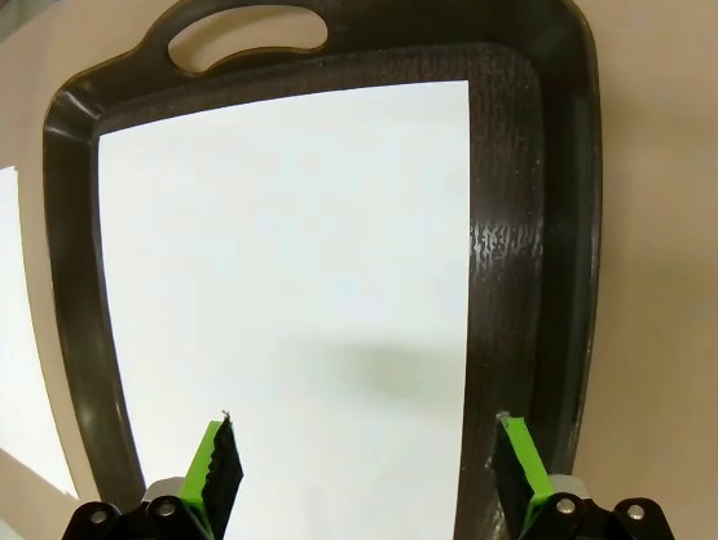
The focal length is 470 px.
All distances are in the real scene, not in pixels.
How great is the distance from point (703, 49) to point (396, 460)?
0.738ft

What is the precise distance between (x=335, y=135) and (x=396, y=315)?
0.079 metres

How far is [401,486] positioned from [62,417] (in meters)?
0.293

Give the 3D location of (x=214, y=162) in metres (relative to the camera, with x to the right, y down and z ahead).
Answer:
(-0.070, -0.052, 0.216)

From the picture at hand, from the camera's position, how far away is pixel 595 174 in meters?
0.138

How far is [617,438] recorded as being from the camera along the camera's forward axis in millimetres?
169

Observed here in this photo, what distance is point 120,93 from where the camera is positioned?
8.76 inches

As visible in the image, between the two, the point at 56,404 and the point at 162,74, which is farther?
the point at 56,404

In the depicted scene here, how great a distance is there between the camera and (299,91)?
0.633 feet

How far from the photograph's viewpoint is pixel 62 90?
21.9 cm

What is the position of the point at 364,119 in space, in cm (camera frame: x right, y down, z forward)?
(0.2, -6.2, 18.5)

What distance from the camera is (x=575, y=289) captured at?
153 millimetres

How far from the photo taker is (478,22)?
0.152 meters

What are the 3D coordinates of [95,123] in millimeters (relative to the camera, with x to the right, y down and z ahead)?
(-157, -89, 240)

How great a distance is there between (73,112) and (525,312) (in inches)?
10.42

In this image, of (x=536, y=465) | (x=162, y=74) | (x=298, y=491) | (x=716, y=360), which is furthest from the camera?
(x=298, y=491)

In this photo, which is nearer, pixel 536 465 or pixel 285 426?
pixel 536 465

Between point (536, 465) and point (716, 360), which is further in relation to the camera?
point (716, 360)

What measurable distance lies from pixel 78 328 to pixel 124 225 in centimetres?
7.5

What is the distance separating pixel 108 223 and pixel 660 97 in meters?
0.288

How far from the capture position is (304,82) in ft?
0.628

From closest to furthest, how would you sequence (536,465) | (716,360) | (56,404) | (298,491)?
(536,465) → (716,360) → (298,491) → (56,404)

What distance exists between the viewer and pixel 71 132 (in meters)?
0.237
